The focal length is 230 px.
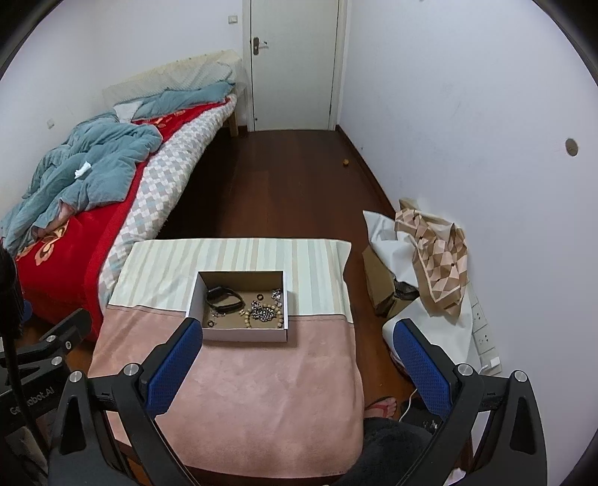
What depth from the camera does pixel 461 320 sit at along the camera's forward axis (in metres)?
0.643

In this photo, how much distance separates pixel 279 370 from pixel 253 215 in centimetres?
106.2

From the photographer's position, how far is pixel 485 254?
585 mm

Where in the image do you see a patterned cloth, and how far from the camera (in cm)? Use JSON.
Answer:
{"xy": [433, 254], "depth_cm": 74.7}

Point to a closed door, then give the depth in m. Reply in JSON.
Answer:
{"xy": [295, 63], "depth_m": 1.638}

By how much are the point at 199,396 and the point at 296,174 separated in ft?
5.082

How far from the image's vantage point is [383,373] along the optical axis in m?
0.768

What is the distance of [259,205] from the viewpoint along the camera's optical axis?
1383 millimetres

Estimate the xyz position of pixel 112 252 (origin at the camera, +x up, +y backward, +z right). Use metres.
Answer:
(0.006, -0.496, -0.519)

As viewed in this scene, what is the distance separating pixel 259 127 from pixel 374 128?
1.331 m

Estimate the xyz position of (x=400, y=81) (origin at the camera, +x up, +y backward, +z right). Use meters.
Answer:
(0.943, -0.899, 0.564)

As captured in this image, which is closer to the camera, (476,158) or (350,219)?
(476,158)

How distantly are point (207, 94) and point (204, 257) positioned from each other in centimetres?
166.6

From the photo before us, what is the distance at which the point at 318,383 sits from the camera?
0.371 metres

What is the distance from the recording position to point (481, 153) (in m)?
0.535

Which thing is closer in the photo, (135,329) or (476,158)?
(135,329)

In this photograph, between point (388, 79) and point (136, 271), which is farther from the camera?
point (388, 79)

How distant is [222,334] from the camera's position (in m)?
0.381

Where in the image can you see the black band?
(224, 299)

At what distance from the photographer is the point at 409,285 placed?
31.56 inches
